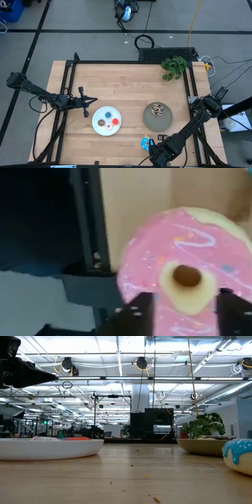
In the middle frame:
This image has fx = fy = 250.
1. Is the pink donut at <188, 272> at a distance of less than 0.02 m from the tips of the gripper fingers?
no
